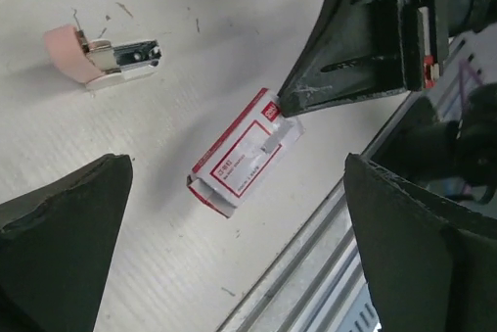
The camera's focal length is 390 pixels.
Question: How far left or right of the fingertips is the red-and-white staple box sleeve located at [258, 138], in centimetres? Tell me briefly.
Answer: Something like 1.4 cm right.

Question: What depth does the camera see the red-and-white staple box sleeve located at [258, 138] at, in centimetres? Tell me briefly.
Answer: Close to 23.3 cm.

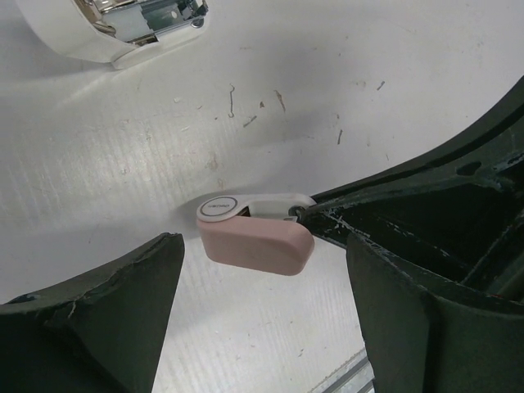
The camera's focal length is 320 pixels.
Question: How far left or right of the fingertips is the pink stapler located at [248, 231], in centimetres? Tell me briefly.
Answer: Something like 0.7 cm left.

Question: What depth does the camera see the pink stapler located at [248, 231] at, in centimetres? Tell me briefly.
Answer: Close to 15.5 cm.

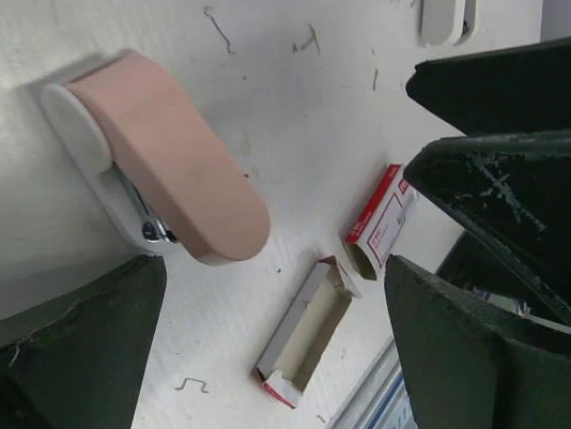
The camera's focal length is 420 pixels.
Question: How far left or right of the fingertips is the box located at [371, 239], in centimetres? Tell me briefly.
Answer: Something like 5.9 cm right.

Question: What depth does the camera see the stapler located at [167, 181] at, in centimetres? Tell me briefly.
Answer: Close to 10.4 cm.

